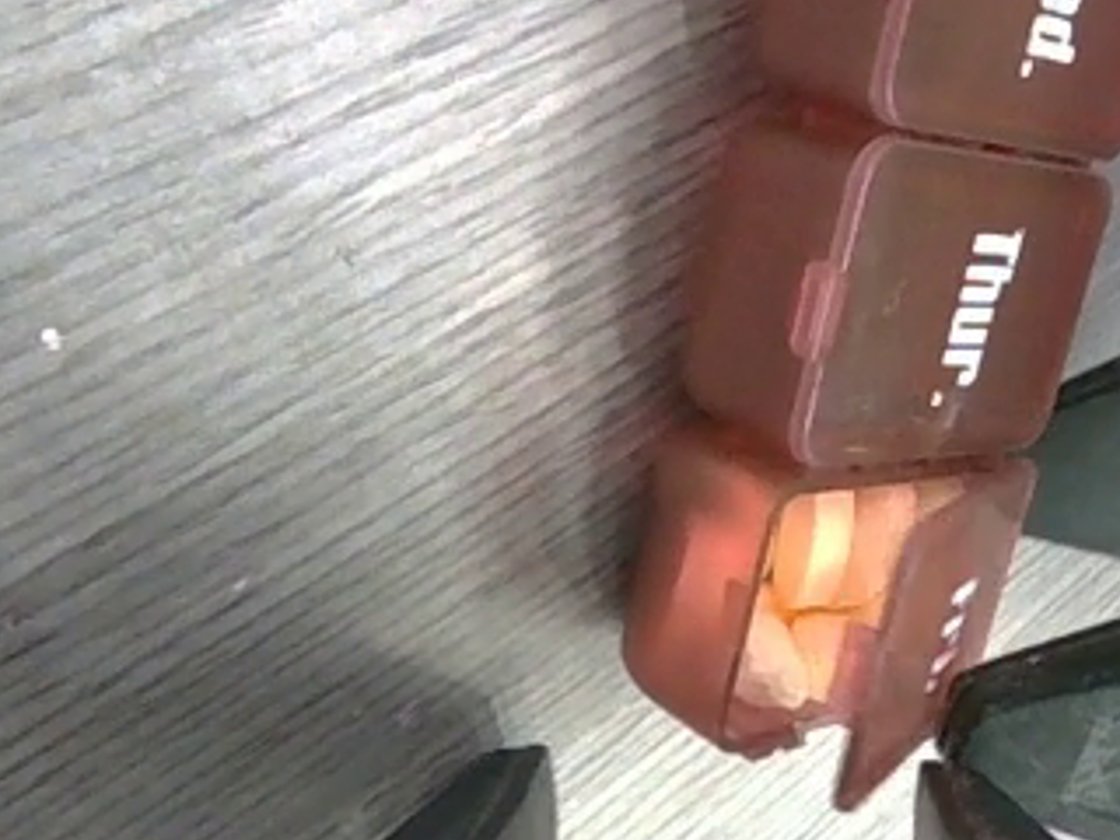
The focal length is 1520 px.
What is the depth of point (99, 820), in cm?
11.9
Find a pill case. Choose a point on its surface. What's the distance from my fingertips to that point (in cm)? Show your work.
Where the fingertips would meet: pixel (722, 781), depth ≈ 14.9 cm
Pill case: pixel (824, 572), depth ≈ 14.0 cm
Ahead = object depth - fingertip depth = 14.0 - 14.9 = -0.9 cm
Right of the fingertips ≈ 1.0 cm
Down from the fingertips ≈ -2.0 cm
Total distance = sqrt(ahead^2 + right^2 + down^2) = sqrt((-0.9)^2 + 1.0^2 + (-2.0)^2) = 2.4 cm
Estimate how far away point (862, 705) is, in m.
0.150
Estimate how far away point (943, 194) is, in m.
0.128
